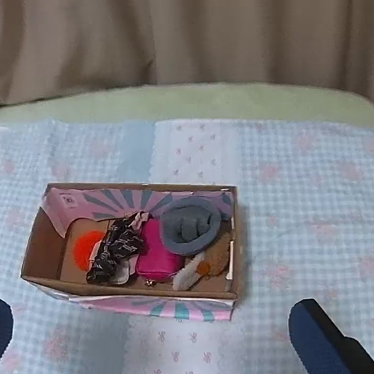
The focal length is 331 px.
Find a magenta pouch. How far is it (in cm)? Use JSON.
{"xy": [159, 257], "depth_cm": 50.4}
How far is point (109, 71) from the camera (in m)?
0.825
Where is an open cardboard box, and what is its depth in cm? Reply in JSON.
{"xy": [132, 300], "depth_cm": 44.9}
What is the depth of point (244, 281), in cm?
50.3
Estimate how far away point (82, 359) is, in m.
0.482
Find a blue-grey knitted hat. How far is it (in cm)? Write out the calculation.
Pixel: (194, 226)
Edges: (165, 247), (213, 204)
Apparent span = √((213 − 165)² + (247 − 204)²) = 64 px
Actual span ≈ 9.5 cm
Distance = focal length × actual span / apparent span = 331 × 9.5 / 64 = 49.1 cm
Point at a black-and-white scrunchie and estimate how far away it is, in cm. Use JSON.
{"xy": [119, 248], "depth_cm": 48.7}
